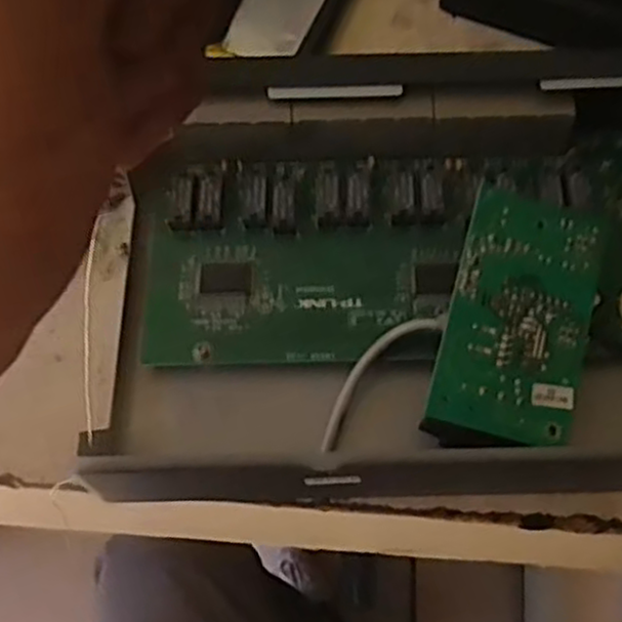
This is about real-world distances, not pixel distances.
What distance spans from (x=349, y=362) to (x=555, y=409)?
0.270 feet

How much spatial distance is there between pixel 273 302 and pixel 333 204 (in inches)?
1.93

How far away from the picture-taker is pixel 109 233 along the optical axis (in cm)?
34.7

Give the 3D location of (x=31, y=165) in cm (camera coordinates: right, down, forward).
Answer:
(-3.3, -1.7, 9.4)

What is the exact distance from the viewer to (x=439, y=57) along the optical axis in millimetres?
375

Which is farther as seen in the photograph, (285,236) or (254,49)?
(254,49)

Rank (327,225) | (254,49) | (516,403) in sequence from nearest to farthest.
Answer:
(516,403)
(327,225)
(254,49)

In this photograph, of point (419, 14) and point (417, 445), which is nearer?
point (417, 445)

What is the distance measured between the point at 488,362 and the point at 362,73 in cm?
16.7

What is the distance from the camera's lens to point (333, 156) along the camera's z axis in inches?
13.51

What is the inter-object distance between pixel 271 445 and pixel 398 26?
8.68 inches

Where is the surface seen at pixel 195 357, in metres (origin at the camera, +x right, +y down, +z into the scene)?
(-0.046, 0.019, 0.310)

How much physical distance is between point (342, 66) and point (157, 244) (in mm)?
124

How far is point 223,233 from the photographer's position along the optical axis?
1.096 ft

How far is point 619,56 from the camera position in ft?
1.180

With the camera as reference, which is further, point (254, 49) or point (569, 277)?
point (254, 49)

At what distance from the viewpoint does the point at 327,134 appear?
1.084 ft

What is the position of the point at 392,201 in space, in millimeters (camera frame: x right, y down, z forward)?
(35, -46, 327)

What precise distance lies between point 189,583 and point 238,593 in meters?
0.040

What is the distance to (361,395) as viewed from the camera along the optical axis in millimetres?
302

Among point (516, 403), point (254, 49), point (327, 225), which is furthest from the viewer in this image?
point (254, 49)

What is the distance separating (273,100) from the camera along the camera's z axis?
32.9 centimetres

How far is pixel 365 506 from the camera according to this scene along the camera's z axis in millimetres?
286
